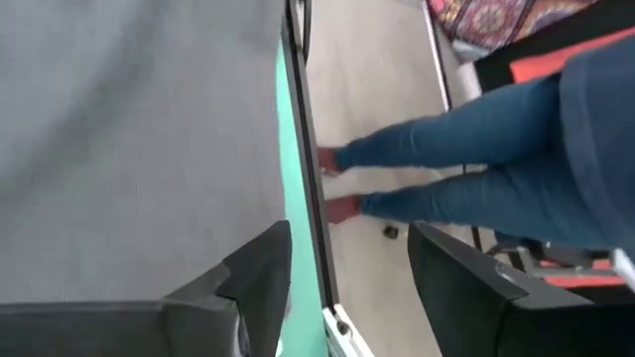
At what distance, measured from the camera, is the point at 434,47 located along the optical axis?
1.95m

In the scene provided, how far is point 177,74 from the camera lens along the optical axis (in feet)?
0.72

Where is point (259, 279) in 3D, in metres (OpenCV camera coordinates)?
(-0.013, 0.021, 0.069)

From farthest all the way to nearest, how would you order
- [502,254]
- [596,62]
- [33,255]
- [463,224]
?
[502,254], [463,224], [596,62], [33,255]

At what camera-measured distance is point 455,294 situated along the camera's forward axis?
0.246 feet

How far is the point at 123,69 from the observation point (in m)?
0.20

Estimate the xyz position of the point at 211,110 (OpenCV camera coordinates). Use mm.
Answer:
(-78, -51, 230)

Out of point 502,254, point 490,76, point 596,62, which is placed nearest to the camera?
point 596,62

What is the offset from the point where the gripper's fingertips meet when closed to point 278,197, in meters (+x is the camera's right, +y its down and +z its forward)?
(-0.042, -0.007, 0.137)

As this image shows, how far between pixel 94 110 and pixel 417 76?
5.931ft

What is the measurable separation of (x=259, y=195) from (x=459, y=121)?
64.7 centimetres

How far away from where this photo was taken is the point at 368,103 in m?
1.50

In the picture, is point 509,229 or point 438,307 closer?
point 438,307

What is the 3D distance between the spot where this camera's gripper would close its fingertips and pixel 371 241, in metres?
1.16

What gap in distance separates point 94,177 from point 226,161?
0.258 feet

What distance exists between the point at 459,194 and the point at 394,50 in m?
1.16

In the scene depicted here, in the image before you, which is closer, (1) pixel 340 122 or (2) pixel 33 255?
(2) pixel 33 255

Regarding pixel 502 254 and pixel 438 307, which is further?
pixel 502 254

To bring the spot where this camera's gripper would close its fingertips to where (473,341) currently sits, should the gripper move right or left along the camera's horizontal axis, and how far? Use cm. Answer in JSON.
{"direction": "right", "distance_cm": 2.3}

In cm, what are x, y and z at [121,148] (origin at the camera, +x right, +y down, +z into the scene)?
(-12.1, -2.1, 19.5)

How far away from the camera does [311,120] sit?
0.28 metres

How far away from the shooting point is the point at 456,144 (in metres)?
0.76

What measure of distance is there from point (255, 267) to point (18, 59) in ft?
0.65

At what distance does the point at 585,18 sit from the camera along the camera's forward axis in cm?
149.6

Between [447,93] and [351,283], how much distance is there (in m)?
1.36

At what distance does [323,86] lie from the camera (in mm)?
1362

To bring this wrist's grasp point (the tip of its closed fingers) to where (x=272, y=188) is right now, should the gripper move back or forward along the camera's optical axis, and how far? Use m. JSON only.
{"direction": "forward", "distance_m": 0.136}
